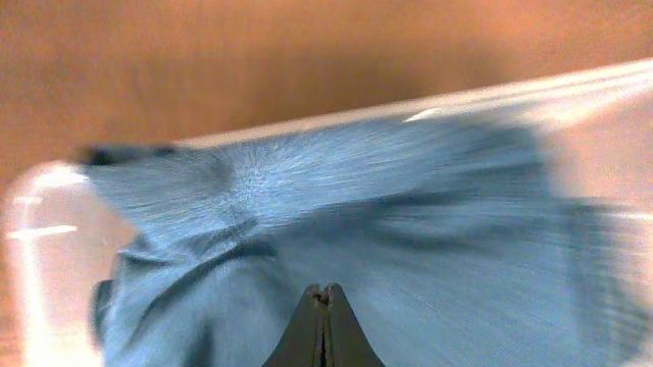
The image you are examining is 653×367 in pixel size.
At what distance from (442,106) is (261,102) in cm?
17.1

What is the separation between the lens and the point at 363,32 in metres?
0.32

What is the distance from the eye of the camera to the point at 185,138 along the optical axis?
0.31m

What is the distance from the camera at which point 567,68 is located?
0.32 metres

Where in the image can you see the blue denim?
(409, 204)

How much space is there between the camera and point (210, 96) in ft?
1.03

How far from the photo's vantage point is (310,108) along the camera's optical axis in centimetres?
31.4

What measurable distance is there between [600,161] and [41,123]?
20.93 inches

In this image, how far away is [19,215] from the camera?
303 mm

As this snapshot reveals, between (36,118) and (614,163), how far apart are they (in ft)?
1.81

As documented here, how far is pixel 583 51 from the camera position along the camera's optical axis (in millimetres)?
321

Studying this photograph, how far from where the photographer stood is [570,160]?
0.31m

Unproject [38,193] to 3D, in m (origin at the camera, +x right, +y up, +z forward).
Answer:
(-0.269, -0.008, 0.305)

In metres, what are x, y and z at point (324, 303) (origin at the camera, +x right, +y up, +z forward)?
(-0.001, -0.030, 0.083)
